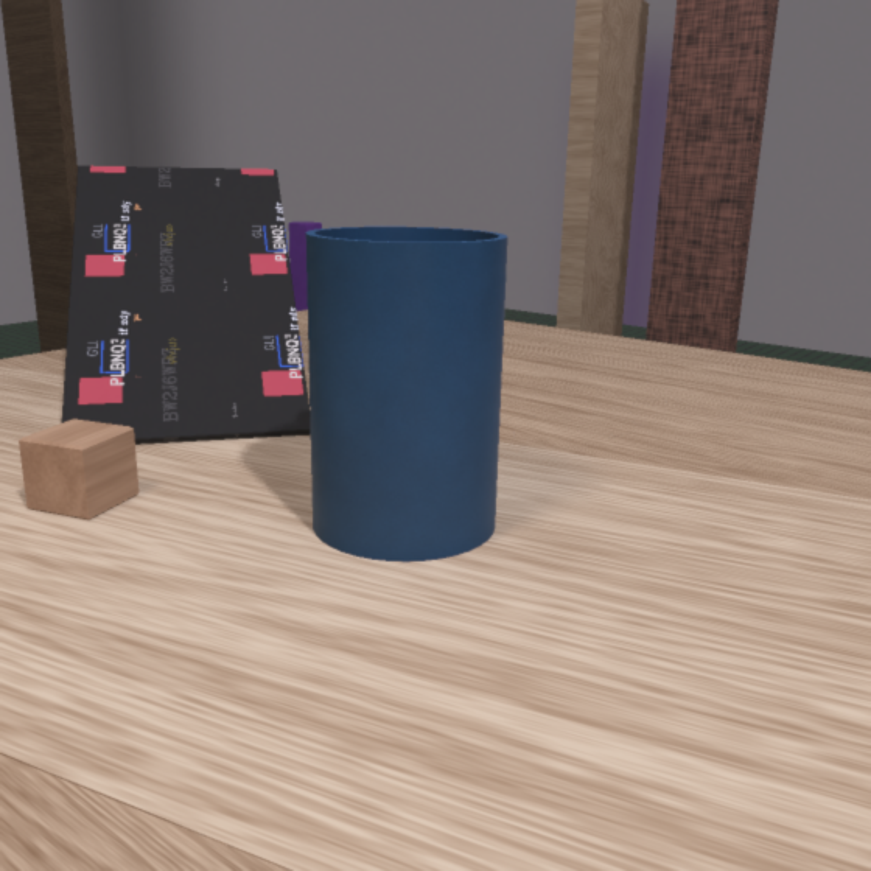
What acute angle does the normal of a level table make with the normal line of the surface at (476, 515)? ~90 deg
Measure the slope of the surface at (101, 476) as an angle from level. ~90 deg
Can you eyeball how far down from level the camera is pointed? ~17 deg
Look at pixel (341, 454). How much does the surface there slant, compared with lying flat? ~90 deg
